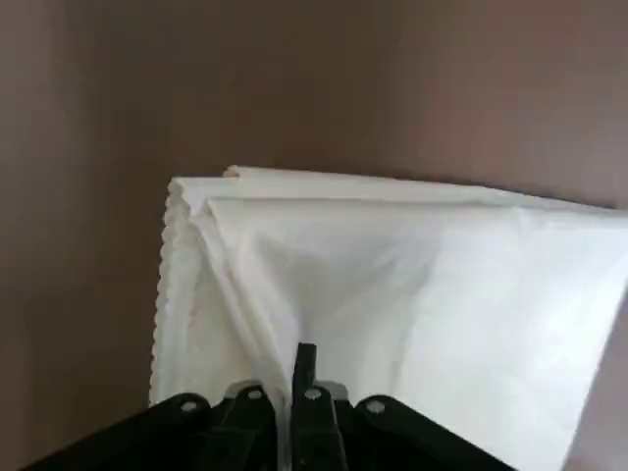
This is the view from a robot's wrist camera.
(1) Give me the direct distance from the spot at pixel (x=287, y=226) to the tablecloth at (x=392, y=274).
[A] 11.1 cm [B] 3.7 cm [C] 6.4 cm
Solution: C
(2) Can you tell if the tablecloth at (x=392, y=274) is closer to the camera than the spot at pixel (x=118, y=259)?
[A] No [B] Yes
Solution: A
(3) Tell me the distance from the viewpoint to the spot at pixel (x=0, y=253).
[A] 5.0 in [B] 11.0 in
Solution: A
